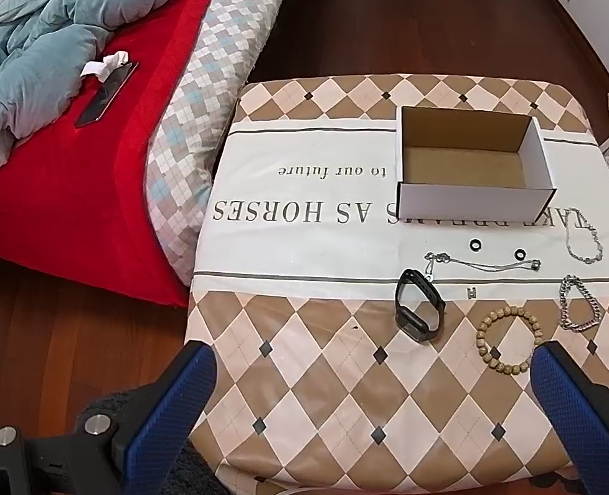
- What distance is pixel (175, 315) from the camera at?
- 938 millimeters.
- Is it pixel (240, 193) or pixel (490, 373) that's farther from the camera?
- Pixel (240, 193).
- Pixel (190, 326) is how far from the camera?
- 429 millimeters.
